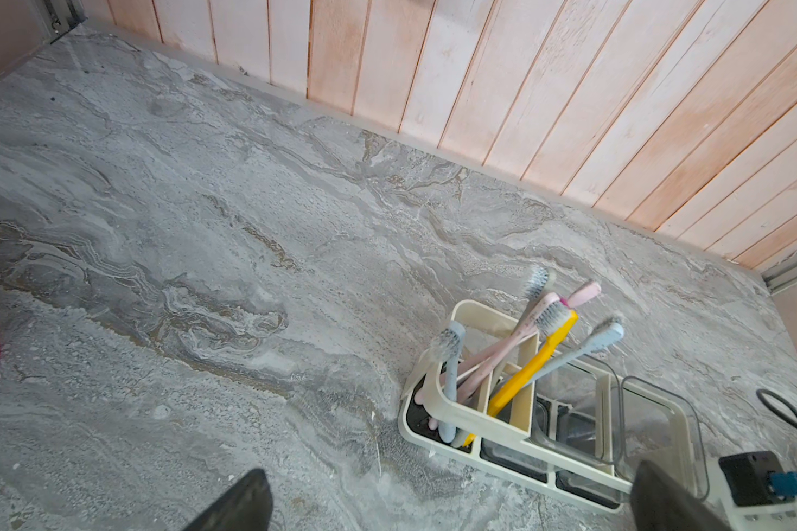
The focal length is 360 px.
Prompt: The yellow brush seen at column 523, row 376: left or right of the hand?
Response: right

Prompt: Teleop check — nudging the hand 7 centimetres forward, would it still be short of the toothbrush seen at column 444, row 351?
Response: yep

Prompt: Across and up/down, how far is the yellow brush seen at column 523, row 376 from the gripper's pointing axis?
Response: Move 46 millimetres right and 71 millimetres down.

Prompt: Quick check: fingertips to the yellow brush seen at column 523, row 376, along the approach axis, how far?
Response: Something like 115 millimetres.

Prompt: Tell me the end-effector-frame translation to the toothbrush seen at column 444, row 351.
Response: The gripper should go 4 millimetres left, 64 millimetres down and 129 millimetres forward.

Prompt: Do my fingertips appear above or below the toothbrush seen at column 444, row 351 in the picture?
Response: The fingertips appear below the toothbrush seen at column 444, row 351 in the picture.

